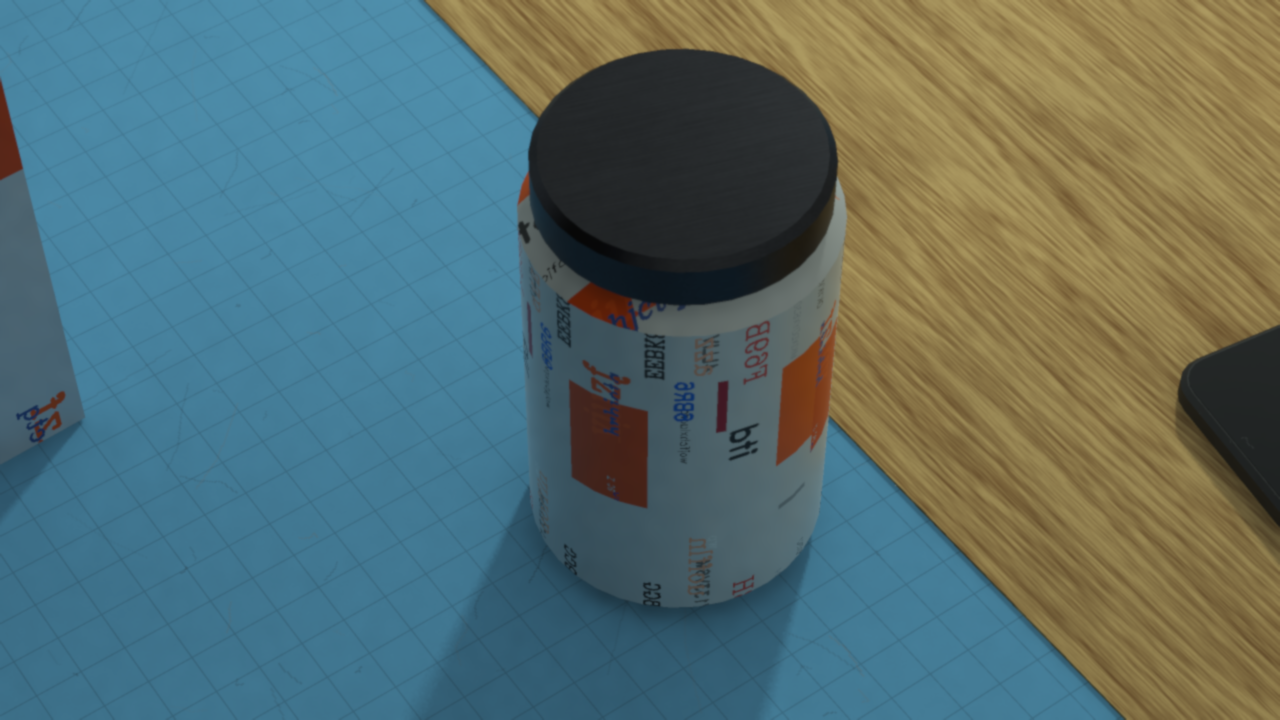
Is the camera closer to the jar at (679, 323) than to the surface at (512, 275)?

Yes.

Estimate the true distance between the jar at (679, 323) and the surface at (208, 99). Report lengths in cm. Answer in a sentence.

I'd say 25.7 centimetres.

I want to know how far the surface at (1211, 414) is from the camera. Report lengths in cm. Answer in a sentence.

I'd estimate 71.3 centimetres.

From where this photo was taken, how far away is the surface at (780, 46), in cm? Tell me briefly.

Somewhere near 81.4 centimetres.

